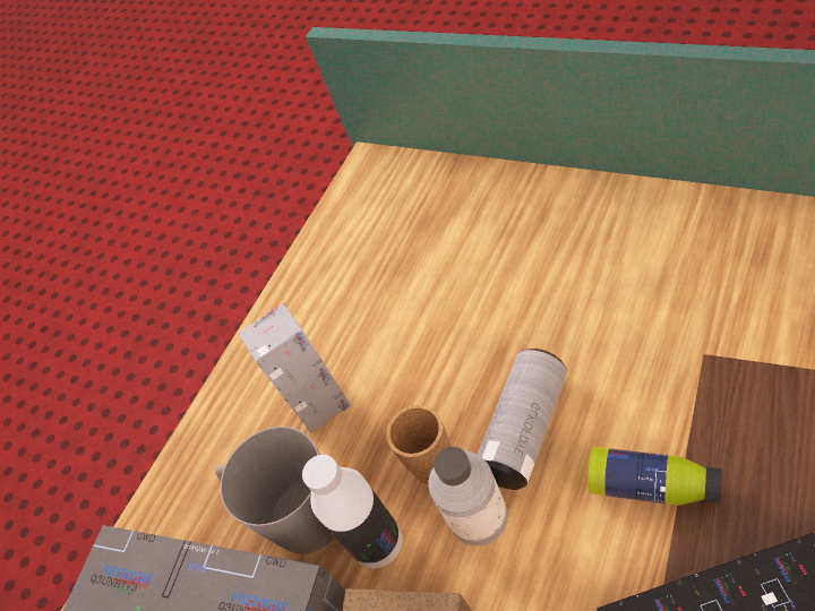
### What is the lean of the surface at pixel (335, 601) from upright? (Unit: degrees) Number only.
0

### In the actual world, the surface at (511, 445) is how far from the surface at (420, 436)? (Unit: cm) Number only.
10.4

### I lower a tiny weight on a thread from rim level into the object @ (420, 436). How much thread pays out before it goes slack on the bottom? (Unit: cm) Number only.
7.0

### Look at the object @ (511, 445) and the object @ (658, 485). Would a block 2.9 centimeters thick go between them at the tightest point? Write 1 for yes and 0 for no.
1

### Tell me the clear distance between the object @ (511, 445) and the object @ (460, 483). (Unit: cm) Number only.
0.5

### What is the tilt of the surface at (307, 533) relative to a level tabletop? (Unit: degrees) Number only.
84

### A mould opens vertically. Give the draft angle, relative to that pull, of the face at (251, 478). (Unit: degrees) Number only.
5

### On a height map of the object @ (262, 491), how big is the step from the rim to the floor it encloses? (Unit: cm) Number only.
9.7

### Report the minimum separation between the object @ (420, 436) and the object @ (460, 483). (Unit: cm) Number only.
1.8

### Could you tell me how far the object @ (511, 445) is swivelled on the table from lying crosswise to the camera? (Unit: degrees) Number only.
66

